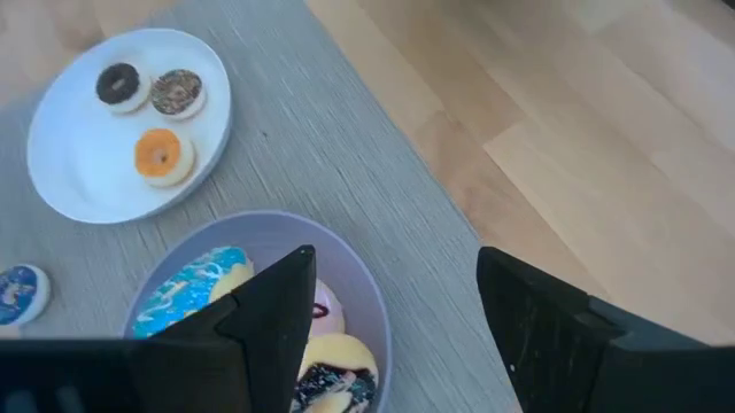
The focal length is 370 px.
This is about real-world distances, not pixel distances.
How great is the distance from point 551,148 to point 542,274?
0.824 feet

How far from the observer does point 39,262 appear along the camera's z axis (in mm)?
333

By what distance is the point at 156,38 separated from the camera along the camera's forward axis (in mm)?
369

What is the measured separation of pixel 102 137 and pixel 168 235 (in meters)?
0.132

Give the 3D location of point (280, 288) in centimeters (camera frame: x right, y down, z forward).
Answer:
(-1.8, 1.6, 7.6)

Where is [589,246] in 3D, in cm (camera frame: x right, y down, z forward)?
(16.5, 2.8, 27.5)

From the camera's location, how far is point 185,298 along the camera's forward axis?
226 mm

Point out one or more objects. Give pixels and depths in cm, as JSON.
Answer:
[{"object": "white plate", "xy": [69, 172], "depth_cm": 34.7}]

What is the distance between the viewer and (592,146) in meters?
0.298

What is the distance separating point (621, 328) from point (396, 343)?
0.228 m

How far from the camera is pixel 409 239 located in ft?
0.969

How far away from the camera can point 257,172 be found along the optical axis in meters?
0.331

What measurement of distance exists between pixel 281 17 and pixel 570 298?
396 mm

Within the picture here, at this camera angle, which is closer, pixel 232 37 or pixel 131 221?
pixel 131 221

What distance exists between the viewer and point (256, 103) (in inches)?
13.90

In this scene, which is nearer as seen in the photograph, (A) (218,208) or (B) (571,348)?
(B) (571,348)

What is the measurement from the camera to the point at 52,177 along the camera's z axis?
0.340 m

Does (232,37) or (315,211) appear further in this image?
(232,37)
